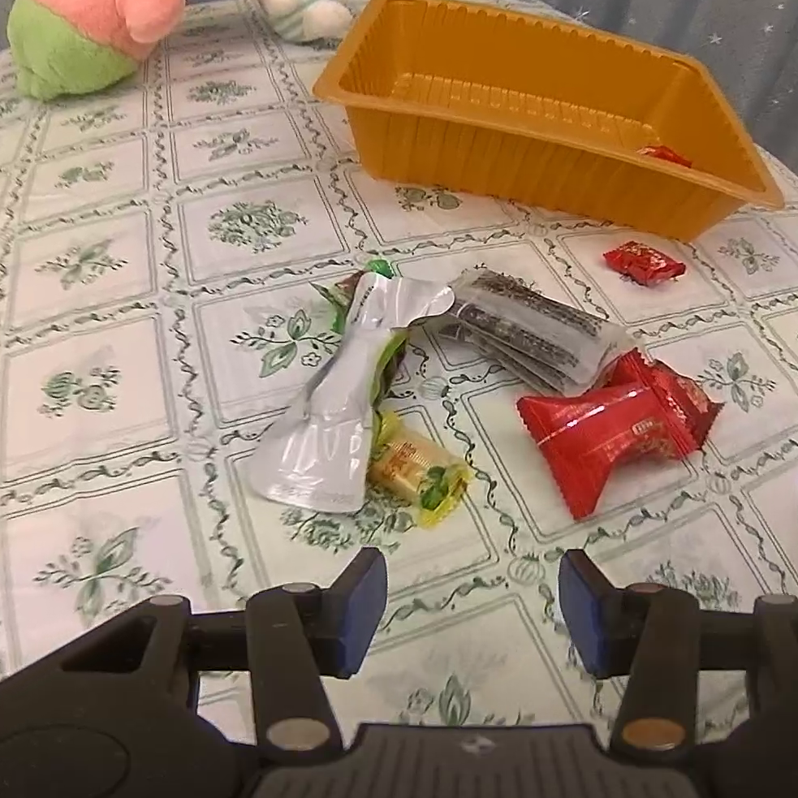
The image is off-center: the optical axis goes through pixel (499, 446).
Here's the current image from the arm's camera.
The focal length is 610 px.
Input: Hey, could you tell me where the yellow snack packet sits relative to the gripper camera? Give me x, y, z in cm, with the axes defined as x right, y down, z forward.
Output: (-2.5, 1.9, 22.3)
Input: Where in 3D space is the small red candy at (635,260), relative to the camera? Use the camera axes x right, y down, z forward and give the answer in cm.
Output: (8.8, -8.6, 32.4)
